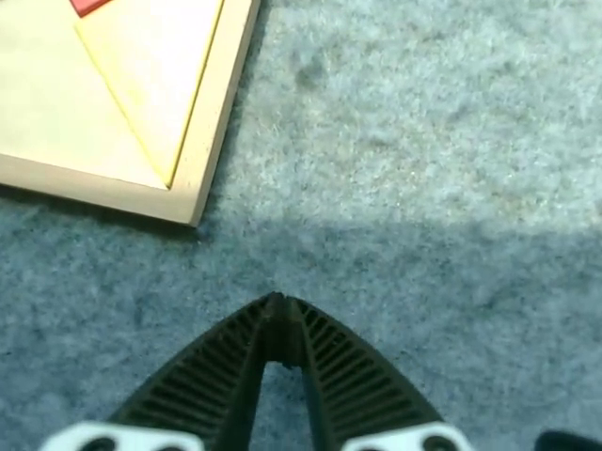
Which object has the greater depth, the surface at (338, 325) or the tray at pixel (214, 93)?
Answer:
the tray at pixel (214, 93)
